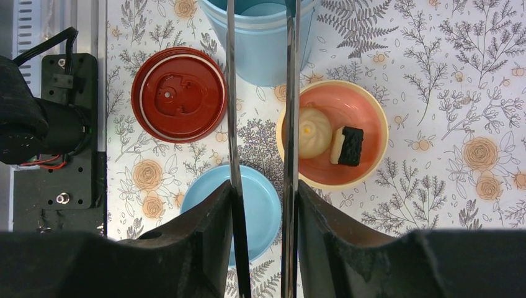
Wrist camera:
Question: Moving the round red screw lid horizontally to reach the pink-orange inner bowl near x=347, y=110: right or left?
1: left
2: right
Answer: 2: right

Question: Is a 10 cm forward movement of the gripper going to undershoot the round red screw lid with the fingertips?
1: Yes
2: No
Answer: 1: Yes

